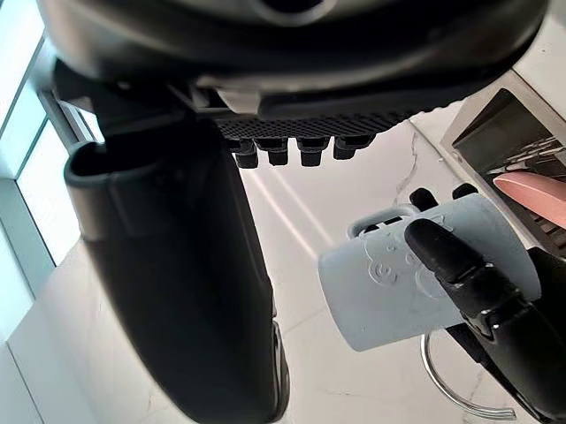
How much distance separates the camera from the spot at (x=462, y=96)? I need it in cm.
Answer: Maybe 5.6 centimetres.
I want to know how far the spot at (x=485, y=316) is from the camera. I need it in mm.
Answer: 119 millimetres or so.
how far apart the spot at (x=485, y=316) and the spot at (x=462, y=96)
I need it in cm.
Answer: roughly 10.8 centimetres
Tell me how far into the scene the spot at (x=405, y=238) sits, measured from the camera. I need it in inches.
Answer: Somewhere near 6.0 inches.
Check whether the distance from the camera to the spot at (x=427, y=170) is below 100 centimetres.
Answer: yes
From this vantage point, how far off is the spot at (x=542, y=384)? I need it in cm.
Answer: It's 11.2 centimetres away.
